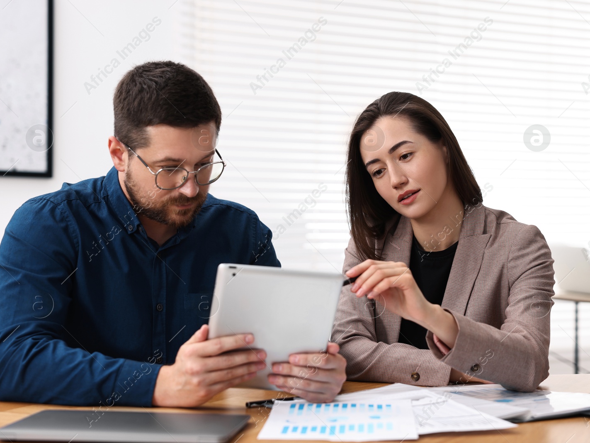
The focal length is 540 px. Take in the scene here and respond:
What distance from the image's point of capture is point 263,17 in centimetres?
310

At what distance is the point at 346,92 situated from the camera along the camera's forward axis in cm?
328

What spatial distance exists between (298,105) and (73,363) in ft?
7.72

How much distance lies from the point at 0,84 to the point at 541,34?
3.37 meters

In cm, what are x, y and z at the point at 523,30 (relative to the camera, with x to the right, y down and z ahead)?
(155, -129, 370)

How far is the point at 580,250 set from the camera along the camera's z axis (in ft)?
11.6

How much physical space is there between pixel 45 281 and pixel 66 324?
0.54ft

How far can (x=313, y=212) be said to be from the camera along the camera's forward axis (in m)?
3.20

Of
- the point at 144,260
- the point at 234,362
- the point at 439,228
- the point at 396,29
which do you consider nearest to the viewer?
the point at 234,362

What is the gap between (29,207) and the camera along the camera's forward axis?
1346 millimetres

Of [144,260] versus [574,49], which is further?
[574,49]

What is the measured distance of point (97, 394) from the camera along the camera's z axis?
1.05 meters

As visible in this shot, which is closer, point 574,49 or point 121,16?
point 121,16

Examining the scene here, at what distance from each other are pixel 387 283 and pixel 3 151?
2.30 metres

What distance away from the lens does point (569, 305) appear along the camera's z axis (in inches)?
150

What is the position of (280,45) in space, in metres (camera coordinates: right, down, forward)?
(-0.09, -1.02, 3.13)

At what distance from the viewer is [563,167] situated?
376 cm

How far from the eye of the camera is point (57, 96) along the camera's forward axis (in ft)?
9.06

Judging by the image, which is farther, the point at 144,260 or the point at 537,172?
the point at 537,172

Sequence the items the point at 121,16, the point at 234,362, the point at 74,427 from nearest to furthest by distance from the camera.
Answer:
1. the point at 74,427
2. the point at 234,362
3. the point at 121,16

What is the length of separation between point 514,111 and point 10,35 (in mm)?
3081

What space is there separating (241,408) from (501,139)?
312cm

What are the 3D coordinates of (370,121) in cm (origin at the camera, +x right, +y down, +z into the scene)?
(24, -32, 172)
